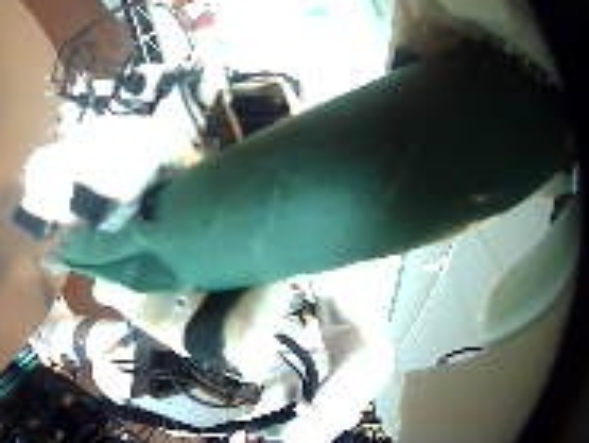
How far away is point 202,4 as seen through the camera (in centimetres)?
236.8

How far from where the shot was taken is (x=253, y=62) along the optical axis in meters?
2.895

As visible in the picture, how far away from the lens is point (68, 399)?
1.049 feet

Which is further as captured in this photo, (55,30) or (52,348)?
(55,30)

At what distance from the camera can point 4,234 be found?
18.3 centimetres

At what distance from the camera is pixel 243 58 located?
114.45 inches

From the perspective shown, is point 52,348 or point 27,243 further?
point 52,348

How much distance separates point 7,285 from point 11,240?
0.273 feet

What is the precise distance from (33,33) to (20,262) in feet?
1.805

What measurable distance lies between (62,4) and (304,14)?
10.308 ft

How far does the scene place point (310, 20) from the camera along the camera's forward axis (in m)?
2.977

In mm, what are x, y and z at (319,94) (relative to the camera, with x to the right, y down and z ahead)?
(460, -1608, 3125)

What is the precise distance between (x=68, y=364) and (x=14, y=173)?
51.1 centimetres

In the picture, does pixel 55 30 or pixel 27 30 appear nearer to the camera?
pixel 27 30

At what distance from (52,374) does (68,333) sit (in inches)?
4.00

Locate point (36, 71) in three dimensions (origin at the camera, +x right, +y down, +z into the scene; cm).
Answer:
(-49.5, -35.0, 24.0)

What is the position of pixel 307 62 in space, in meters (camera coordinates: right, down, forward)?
(0.378, -2.070, 3.055)

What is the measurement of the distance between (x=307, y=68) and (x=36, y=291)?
11.875 feet

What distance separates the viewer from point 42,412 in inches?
9.15

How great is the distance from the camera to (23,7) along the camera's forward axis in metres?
0.163

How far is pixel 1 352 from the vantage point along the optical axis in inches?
5.82
